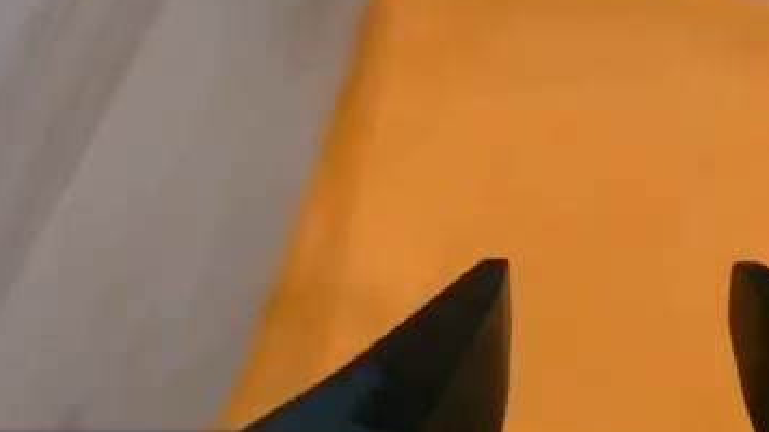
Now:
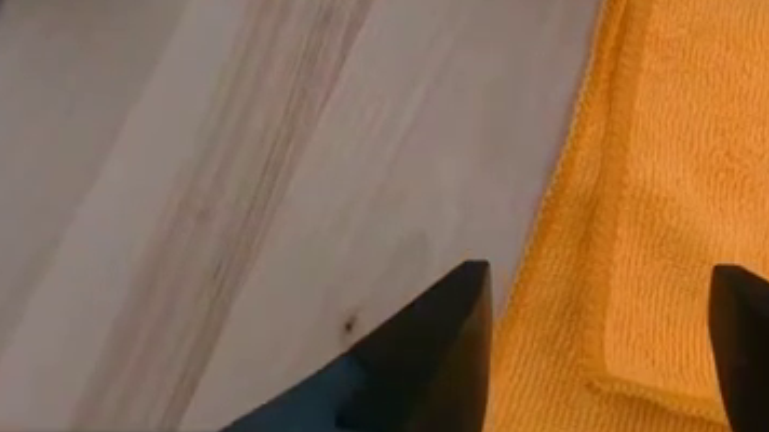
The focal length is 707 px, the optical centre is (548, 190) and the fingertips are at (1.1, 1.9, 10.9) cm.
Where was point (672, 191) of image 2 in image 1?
[395, 277]
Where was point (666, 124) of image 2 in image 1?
[394, 205]
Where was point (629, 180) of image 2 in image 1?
[355, 264]
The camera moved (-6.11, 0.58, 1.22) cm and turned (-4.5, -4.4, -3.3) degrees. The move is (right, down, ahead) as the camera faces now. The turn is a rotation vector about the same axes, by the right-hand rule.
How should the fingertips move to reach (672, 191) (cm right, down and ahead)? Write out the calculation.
Match in image 1: (395, 277)
Lens distortion: small
Without the rotation = (395, 277) rotated by (4.5, 4.4, 3.3) degrees = (449, 213)
Parallax in x = 449 - 672 = -223 px
Pixels from centre = 449 - 548 = -99 px
Depth = (focal length * move right - pixels from centre * move ahead) / parallax = (707 * (-6.11) - (-99) * 1.22) / (-223) = (-4319.77 - (-120.78)) / (-223) = -4198.99 / (-223) = 18.8 cm
Right of the camera = (x - centre x) * depth / focal length = (672 - 548) * 18.8 / 707 = 3.3 cm
Down from the camera = (y - centre y) * depth / focal length = (191 - 190) * 18.8 / 707 = 0.0 cm
Offset = (right, down, depth) - fingertips = (3.3, 0.0, 18.8) - (1.1, 1.9, 10.9) = (2.2, -1.9, 7.9) cm
Would closing now pinch that exact spot? no
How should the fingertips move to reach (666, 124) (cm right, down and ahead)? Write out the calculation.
Match in image 1: (394, 205)
Lens distortion: small
Without the rotation = (394, 205) rotated by (4.5, 4.4, 3.3) degrees = (451, 142)
Parallax in x = 451 - 666 = -215 px
Pixels from centre = 451 - 548 = -97 px
Depth = (focal length * move right - pixels from centre * move ahead) / parallax = (707 * (-6.11) - (-97) * 1.22) / (-215) = (-4319.77 - (-118.34)) / (-215) = -4201.43 / (-215) = 19.5 cm
Right of the camera = (x - centre x) * depth / focal length = (666 - 548) * 19.5 / 707 = 3.3 cm
Down from the camera = (y - centre y) * depth / focal length = (124 - 190) * 19.5 / 707 = -1.8 cm
Offset = (right, down, depth) - fingertips = (3.3, -1.8, 19.5) - (1.1, 1.9, 10.9) = (2.2, -3.7, 8.6) cm
Would closing now pinch that exact spot? no
